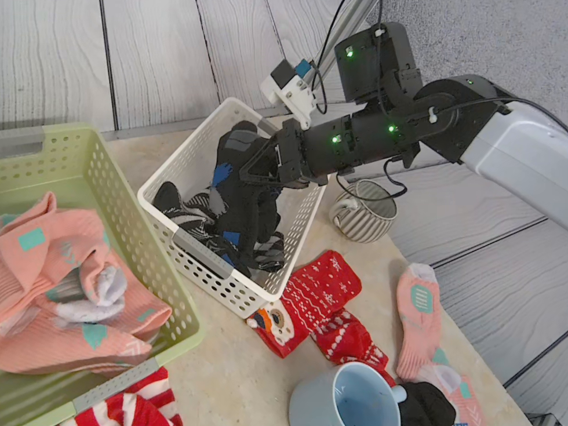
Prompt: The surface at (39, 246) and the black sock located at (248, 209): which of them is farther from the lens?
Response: The black sock located at (248, 209).

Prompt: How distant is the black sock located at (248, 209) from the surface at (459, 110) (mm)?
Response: 245 millimetres.

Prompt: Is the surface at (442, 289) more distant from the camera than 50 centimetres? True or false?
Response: True.

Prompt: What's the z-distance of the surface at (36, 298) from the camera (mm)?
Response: 347 millimetres.

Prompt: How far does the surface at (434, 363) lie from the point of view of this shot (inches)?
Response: 25.0 inches.

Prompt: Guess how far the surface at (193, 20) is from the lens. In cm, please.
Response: 55.9 centimetres.

